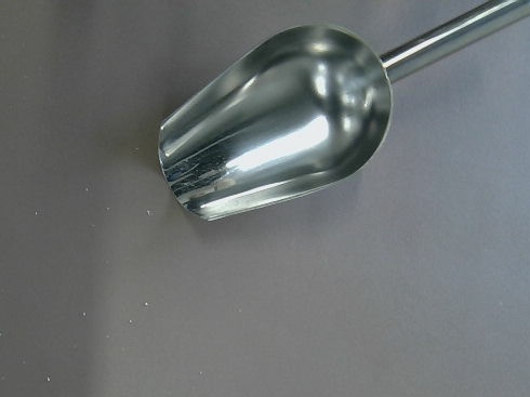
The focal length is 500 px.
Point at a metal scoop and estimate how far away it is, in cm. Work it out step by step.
Pixel: (279, 119)
Edges: (302, 26), (384, 137)
Apparent span = √((384 − 302)² + (137 − 26)²) = 138 px
Physical span ≈ 8.4 cm
Distance from the camera = focal length × physical span ÷ apparent span = 500 × 8.4 ÷ 138 = 30.4 cm
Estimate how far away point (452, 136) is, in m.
0.35
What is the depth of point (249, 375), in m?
0.35
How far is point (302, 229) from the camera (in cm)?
34.8
